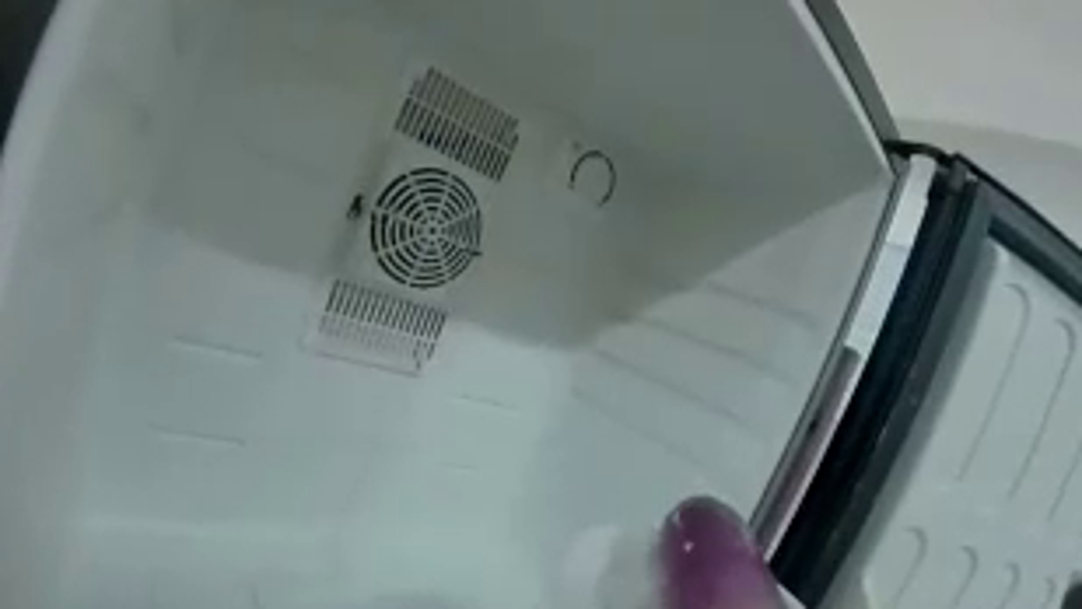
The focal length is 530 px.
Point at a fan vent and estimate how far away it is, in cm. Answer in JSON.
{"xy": [425, 225], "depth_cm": 35.4}
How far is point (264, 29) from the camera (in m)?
0.249
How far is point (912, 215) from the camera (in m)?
0.298
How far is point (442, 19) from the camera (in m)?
0.301
